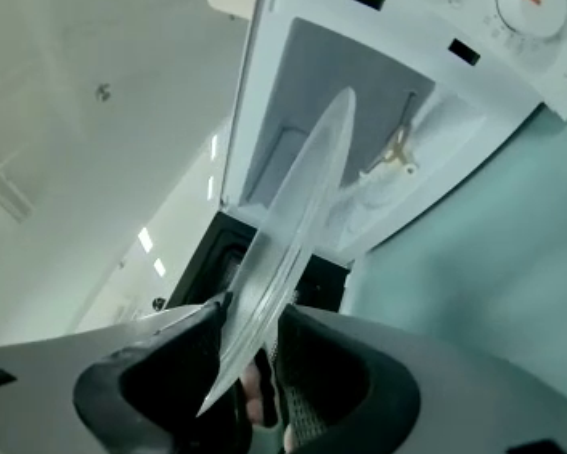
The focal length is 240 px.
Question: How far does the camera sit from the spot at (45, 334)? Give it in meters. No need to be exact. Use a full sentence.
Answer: The range from the camera to the spot at (45, 334) is 1.74 meters.

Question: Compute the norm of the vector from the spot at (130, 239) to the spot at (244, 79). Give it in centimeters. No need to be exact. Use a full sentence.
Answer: From the spot at (130, 239) to the spot at (244, 79) it is 272 centimeters.

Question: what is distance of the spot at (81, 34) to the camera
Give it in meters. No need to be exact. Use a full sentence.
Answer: The camera sees the spot at (81, 34) at a depth of 1.48 meters.

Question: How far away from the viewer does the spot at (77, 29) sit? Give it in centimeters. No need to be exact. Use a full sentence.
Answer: The depth of the spot at (77, 29) is 141 centimeters.

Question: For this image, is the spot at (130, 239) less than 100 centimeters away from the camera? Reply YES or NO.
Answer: NO

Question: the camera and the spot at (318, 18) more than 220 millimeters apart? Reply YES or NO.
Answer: NO

